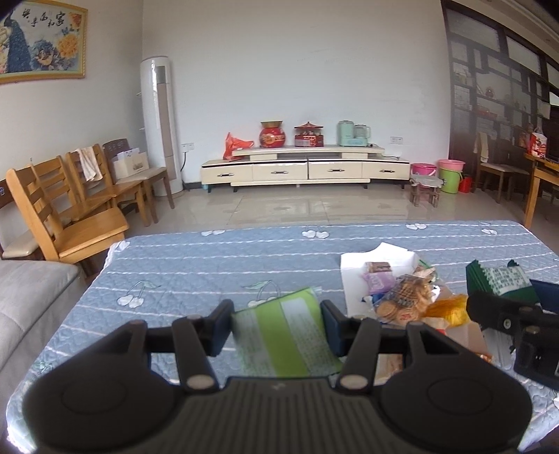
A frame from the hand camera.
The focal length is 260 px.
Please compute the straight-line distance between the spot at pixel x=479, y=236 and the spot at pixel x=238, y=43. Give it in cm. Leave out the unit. 270.4
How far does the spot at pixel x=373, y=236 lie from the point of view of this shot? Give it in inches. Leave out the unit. 23.3
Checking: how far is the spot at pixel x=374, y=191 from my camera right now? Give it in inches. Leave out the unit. 95.7
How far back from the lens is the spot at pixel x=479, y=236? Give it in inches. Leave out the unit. 22.0
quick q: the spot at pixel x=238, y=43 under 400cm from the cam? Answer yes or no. yes
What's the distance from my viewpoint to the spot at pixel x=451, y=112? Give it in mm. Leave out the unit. 2193
